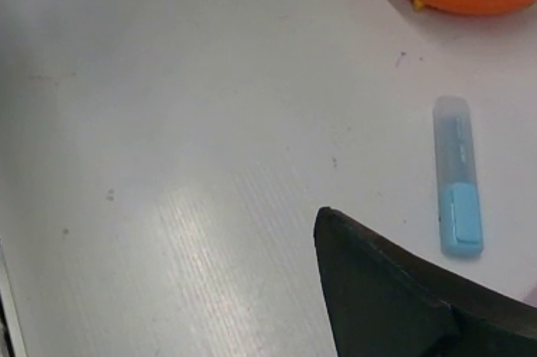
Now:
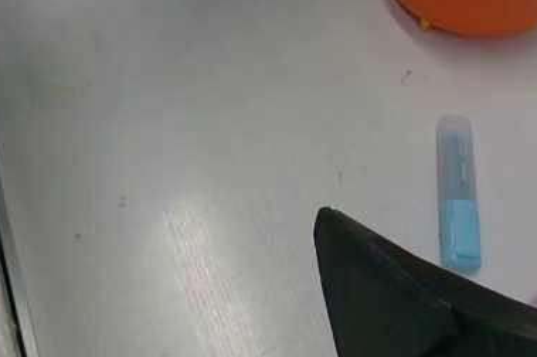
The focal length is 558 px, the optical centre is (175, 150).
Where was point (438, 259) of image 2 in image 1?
[439, 245]
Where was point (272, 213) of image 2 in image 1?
[266, 202]
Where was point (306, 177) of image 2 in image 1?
[301, 164]
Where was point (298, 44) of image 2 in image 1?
[289, 28]
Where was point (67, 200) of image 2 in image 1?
[54, 194]
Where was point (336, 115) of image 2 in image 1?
[330, 99]
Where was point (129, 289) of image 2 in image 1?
[120, 285]
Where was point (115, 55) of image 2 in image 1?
[101, 45]
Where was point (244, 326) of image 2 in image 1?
[239, 320]
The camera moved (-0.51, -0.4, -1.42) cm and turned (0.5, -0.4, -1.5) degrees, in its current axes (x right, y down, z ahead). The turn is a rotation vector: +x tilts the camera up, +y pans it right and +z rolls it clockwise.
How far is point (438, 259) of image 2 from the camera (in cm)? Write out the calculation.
Same point in image 1: (439, 245)
Lens distortion: small
With the camera's turn undone = (439, 245) rotated by (-0.5, 0.4, 1.5) degrees = (442, 257)
Parallax in x = 442 - 438 = 4 px, too small to triangulate
Depth: about 36.9 cm
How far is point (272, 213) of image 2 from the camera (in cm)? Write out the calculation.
Same point in image 1: (266, 202)
Lens distortion: small
With the camera's turn undone = (266, 202) rotated by (-0.5, 0.4, 1.5) degrees = (269, 209)
Parallax in y = 209 - 213 = -4 px, too small to triangulate
Depth: about 39.6 cm
